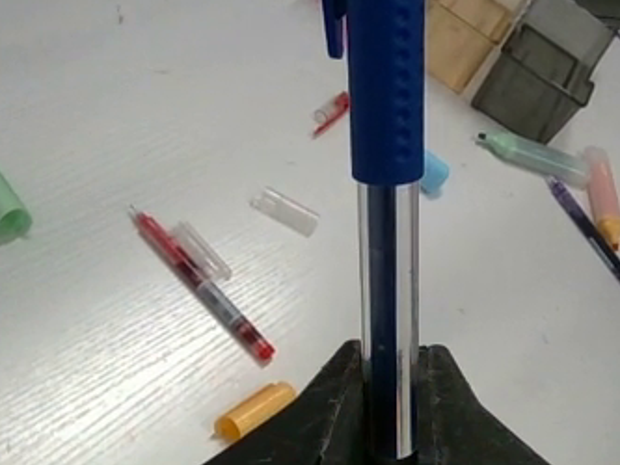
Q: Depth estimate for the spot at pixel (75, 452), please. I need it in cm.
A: roughly 37 centimeters
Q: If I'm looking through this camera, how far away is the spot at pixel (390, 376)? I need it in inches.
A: roughly 4 inches
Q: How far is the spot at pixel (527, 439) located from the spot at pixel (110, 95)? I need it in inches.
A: roughly 14 inches
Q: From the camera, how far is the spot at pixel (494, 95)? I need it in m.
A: roughly 0.58 meters
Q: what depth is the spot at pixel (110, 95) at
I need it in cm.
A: roughly 50 centimeters
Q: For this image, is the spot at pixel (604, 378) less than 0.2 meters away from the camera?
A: no
